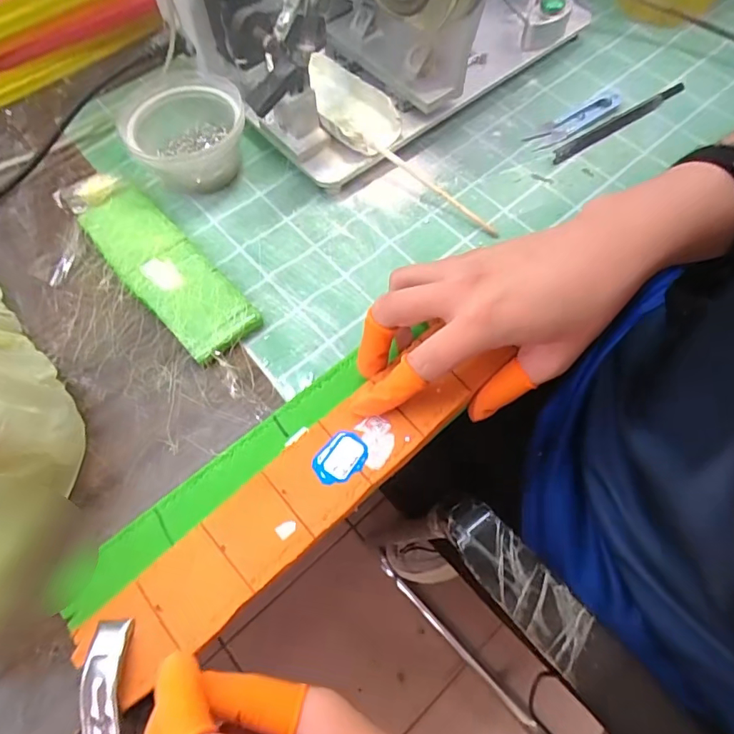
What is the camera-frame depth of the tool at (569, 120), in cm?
44.9
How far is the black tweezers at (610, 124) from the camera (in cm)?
44.7
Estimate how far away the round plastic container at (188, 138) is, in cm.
42.1
